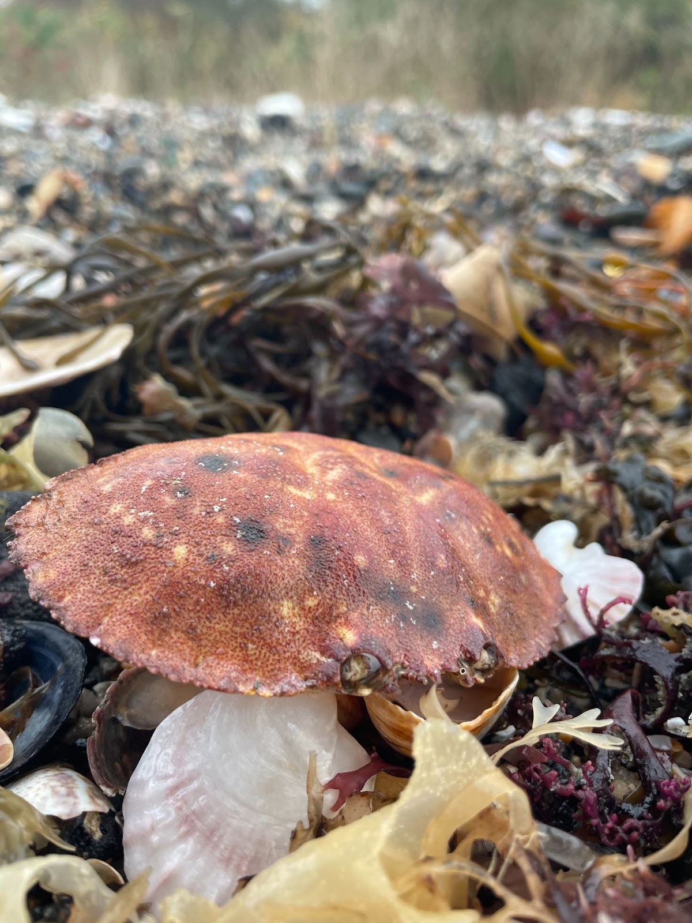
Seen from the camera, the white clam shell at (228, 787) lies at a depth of 5 inches.
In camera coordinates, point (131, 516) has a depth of 5 inches.
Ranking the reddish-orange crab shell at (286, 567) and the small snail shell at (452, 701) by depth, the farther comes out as the small snail shell.
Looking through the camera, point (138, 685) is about 6 inches away.
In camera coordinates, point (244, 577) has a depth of 5 inches.
